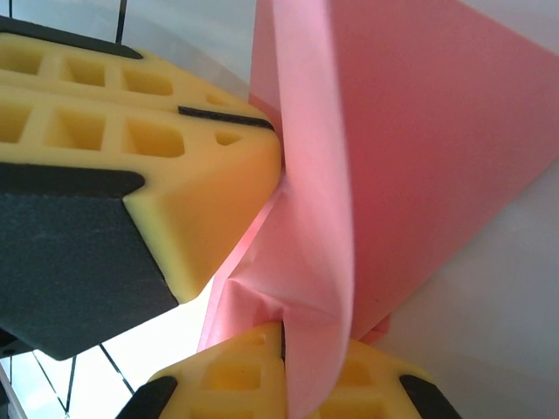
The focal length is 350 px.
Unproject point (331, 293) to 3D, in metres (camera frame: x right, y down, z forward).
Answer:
(0.012, 0.019, 0.082)

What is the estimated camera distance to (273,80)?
85mm

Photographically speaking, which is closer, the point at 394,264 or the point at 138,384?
the point at 394,264

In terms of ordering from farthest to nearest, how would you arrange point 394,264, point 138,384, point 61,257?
point 138,384
point 394,264
point 61,257

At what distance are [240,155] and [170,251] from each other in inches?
0.88

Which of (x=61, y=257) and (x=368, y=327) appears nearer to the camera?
(x=61, y=257)

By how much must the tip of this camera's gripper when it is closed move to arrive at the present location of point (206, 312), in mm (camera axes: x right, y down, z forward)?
(-27, 0, 25)

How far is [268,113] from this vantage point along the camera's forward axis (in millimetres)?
87

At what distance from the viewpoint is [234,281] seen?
9.9cm

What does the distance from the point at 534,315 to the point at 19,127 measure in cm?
9.4

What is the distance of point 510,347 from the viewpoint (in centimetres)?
6.4

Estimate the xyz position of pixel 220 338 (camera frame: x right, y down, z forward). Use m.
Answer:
(-0.018, 0.039, 0.107)

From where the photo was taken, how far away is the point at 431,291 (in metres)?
0.071

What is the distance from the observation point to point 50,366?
240 mm

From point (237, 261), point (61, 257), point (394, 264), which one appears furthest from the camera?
point (237, 261)

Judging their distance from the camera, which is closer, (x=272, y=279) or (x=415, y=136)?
(x=415, y=136)

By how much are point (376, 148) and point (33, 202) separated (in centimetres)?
6.0

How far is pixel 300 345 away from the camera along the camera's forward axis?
0.075 m

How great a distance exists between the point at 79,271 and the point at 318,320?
0.052 metres

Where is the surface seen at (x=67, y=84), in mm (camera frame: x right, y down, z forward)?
(-39, -24, 64)

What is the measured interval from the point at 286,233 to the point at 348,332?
0.028 m

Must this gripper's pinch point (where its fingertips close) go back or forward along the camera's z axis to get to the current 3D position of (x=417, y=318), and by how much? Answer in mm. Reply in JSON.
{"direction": "back", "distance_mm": 19}

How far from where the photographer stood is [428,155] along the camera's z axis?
0.067 m

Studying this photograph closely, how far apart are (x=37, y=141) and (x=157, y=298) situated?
0.118ft

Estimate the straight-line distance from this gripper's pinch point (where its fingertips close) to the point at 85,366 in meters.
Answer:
0.166

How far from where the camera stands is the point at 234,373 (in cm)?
7.1

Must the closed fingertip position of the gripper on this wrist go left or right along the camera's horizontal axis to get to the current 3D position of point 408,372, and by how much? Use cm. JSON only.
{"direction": "right", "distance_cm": 2.2}
